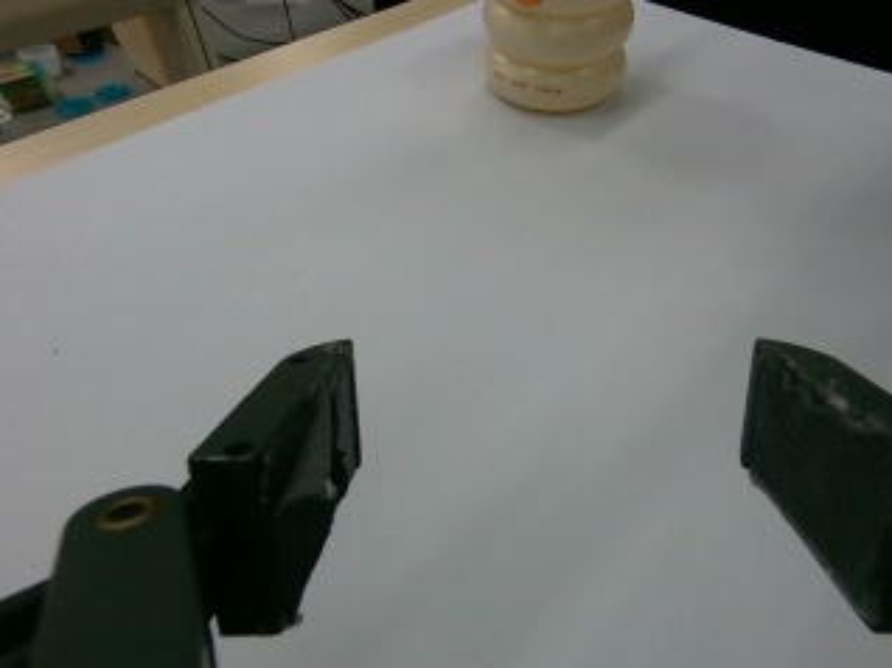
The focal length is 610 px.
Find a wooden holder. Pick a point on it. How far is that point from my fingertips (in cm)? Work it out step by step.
Where the fingertips would meet: at (556, 377), depth ~ 11.4 cm
Wooden holder: at (559, 54), depth ~ 39.3 cm
Ahead = object depth - fingertip depth = 39.3 - 11.4 = 27.9 cm
Right of the fingertips ~ 2.6 cm
Down from the fingertips ~ -19.0 cm
Straight-line distance = sqrt(ahead**2 + right**2 + down**2) = sqrt(27.9**2 + 2.6**2 + (-19.0)**2) = 33.9 cm
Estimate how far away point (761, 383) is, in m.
0.094
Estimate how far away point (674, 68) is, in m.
0.484
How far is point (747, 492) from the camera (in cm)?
23.6
